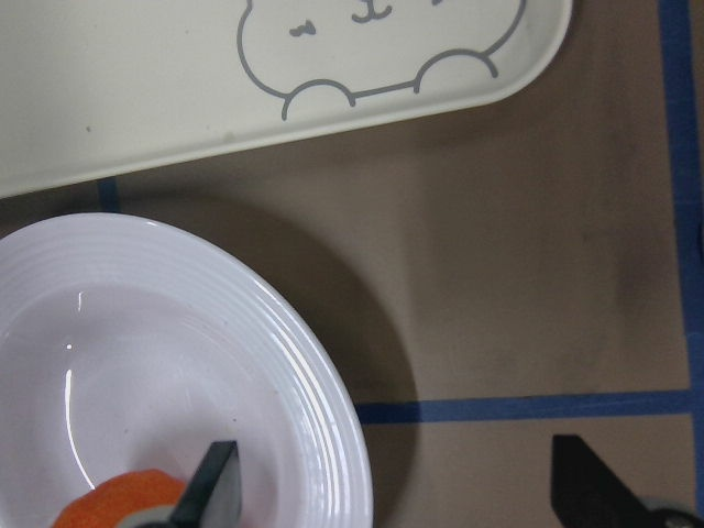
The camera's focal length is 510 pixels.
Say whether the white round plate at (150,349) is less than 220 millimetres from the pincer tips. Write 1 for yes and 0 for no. 1
